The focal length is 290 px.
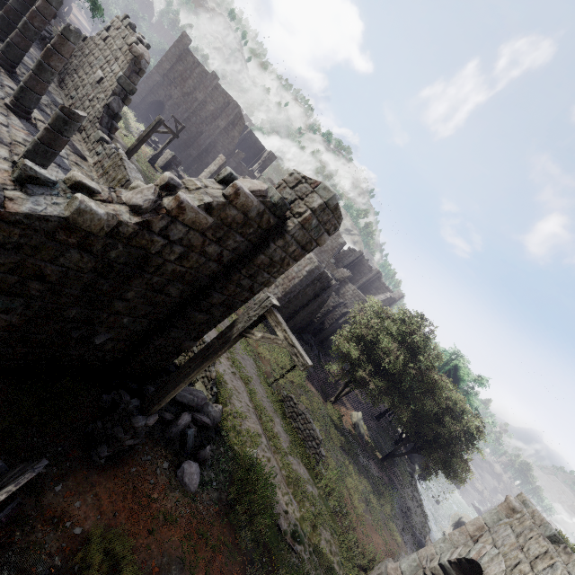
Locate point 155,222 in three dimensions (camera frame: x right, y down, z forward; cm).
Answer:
(-218, -108, 476)

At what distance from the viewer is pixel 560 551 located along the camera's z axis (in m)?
6.39

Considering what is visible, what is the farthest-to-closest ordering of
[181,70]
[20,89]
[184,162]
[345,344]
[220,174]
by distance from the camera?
1. [184,162]
2. [181,70]
3. [345,344]
4. [20,89]
5. [220,174]

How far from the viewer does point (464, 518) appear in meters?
37.7

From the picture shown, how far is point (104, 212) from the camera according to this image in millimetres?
4152

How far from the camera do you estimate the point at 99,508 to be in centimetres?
519

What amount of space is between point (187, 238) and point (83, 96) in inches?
534

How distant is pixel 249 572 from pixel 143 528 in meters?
2.89

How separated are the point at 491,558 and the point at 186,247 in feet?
35.3

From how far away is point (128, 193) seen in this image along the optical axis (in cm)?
467

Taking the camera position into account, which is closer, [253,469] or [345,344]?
[253,469]

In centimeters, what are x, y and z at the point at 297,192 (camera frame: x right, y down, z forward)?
(24, -219, 664)

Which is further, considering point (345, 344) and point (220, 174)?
point (345, 344)

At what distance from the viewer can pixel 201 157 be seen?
44500mm

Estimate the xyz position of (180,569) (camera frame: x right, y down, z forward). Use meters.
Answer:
(-2.08, 5.45, 5.57)

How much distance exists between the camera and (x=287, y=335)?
499 centimetres

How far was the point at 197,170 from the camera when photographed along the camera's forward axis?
45250mm

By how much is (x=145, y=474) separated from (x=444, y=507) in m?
60.0

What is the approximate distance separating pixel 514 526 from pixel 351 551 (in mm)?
5347

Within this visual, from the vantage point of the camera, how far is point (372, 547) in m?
12.1

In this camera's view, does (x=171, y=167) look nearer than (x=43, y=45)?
No

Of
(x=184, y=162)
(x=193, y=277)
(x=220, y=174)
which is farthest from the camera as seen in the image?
(x=184, y=162)

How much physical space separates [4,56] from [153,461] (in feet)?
51.0
